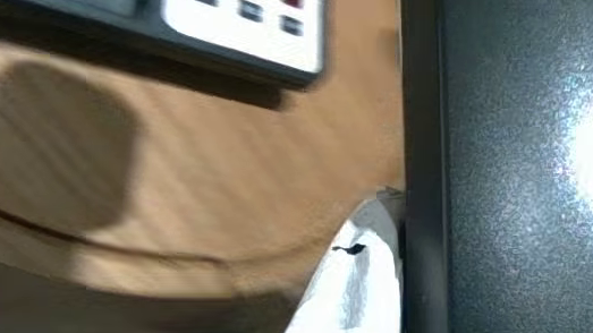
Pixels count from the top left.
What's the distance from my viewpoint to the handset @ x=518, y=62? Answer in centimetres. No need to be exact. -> 9 cm
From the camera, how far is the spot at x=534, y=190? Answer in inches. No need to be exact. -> 3 in
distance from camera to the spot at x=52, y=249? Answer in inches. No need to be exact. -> 11 in
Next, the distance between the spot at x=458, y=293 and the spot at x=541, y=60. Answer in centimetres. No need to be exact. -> 3 cm
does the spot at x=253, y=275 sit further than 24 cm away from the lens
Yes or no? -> yes
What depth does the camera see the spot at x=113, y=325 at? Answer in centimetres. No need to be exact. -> 31 cm
